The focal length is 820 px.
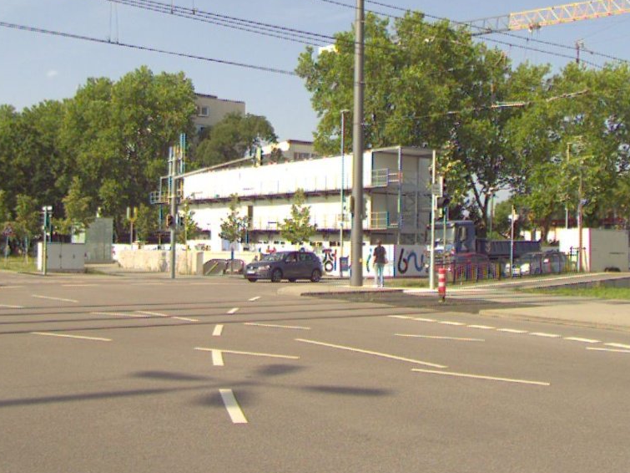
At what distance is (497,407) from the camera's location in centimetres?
784

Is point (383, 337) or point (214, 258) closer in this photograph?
point (383, 337)

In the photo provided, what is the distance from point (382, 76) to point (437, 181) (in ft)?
153

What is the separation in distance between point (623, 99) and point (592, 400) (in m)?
71.1

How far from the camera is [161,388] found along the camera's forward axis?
7.77 meters

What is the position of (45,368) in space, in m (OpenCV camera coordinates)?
(-2.92, 1.37, 8.66)

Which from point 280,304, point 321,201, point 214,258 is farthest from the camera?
point 321,201

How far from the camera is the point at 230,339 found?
11.7 meters

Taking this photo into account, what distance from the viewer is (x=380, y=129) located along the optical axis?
6935cm

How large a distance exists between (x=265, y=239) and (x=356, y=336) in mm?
53909

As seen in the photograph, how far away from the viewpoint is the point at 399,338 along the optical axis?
12549 mm

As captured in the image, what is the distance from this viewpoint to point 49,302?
1699 centimetres

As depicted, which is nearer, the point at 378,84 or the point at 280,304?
the point at 280,304

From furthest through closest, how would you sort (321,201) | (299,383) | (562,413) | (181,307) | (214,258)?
1. (321,201)
2. (214,258)
3. (181,307)
4. (299,383)
5. (562,413)

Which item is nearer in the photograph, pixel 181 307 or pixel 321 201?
pixel 181 307

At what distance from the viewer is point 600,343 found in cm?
1267

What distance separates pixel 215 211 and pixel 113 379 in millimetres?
68367

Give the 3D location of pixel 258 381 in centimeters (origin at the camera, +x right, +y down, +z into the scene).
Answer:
(-60, 145, 852)

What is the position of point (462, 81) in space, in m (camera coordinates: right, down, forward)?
(13.51, -13.74, 77.91)

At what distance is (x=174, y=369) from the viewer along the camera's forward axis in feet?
29.5

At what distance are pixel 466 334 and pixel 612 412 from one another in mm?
5470

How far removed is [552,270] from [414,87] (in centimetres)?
3576

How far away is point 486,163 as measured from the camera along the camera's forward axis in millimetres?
76396
